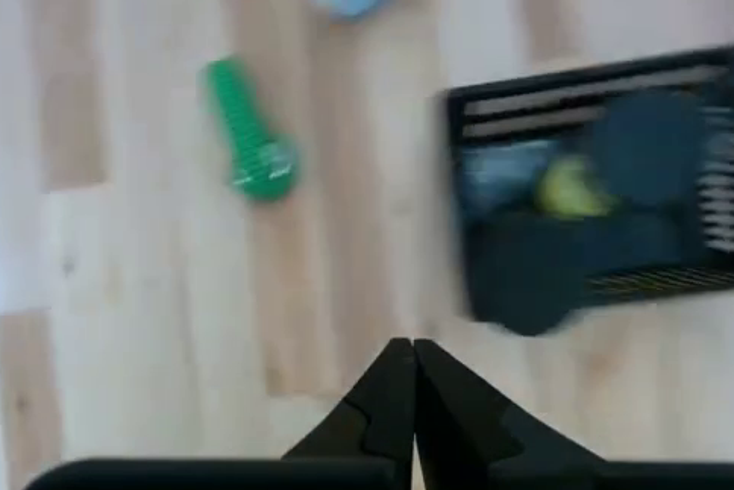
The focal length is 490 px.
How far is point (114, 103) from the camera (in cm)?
31.4
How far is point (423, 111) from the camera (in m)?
0.293
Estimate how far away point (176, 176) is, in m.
0.308
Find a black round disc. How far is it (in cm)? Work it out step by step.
Position in the image: (646, 137)
Edges: (587, 136), (702, 157)
Size in pixels = √((702 − 587)² + (157 − 136)²) = 117 px
Real size ≈ 4.2 cm
Distance = focal length × real size ÷ size in pixels = 490 × 4.2 ÷ 117 = 17.6 cm
